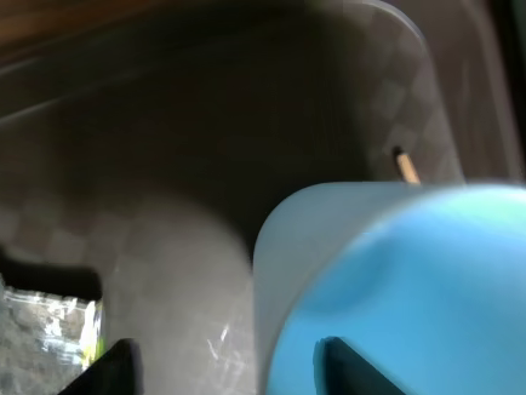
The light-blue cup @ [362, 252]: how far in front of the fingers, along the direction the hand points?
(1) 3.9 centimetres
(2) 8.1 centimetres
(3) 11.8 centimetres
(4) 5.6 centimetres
(4)

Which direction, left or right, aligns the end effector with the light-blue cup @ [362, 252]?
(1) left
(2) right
(2)

